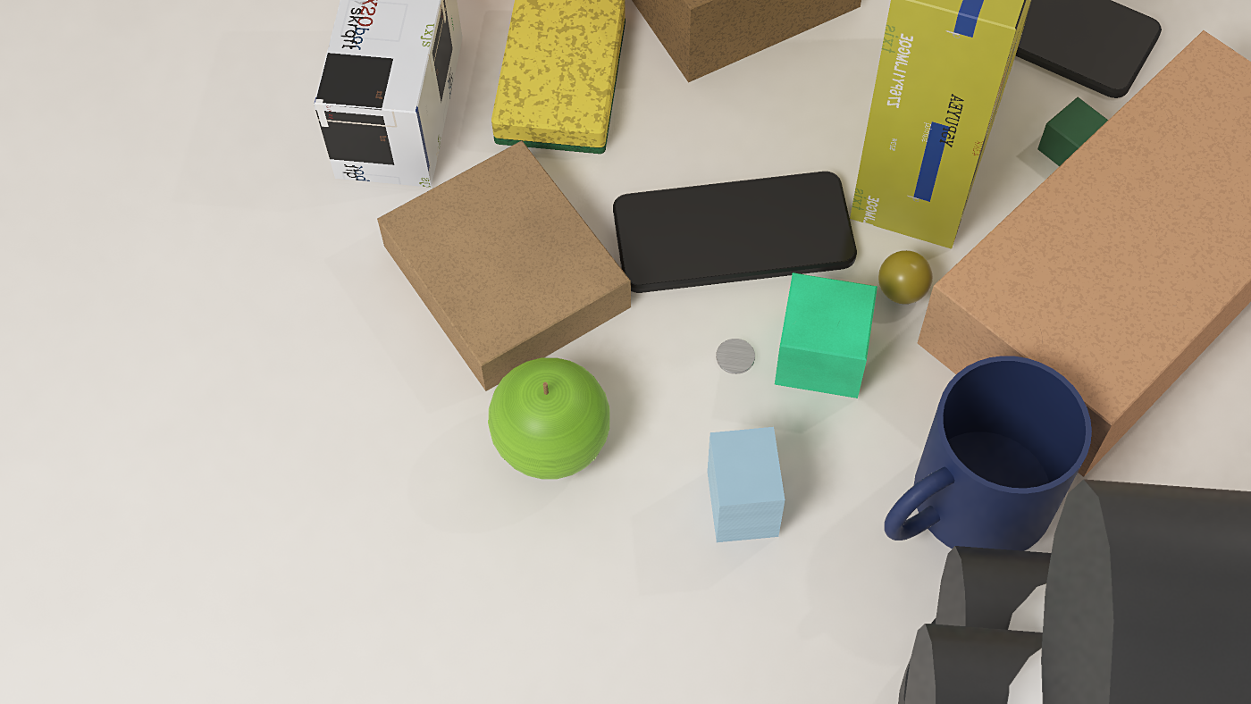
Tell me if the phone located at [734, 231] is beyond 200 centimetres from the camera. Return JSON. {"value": false}
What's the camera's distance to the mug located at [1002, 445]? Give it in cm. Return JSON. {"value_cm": 97.7}
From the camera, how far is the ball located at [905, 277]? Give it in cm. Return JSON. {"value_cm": 100.2}
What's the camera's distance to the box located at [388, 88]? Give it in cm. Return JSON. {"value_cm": 101.1}
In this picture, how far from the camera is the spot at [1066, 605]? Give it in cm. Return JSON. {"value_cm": 56.3}
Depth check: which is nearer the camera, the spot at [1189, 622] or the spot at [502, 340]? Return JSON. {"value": "spot at [1189, 622]"}
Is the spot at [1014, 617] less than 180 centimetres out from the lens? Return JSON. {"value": true}
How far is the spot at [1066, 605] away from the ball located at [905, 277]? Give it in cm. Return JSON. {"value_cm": 45.7}
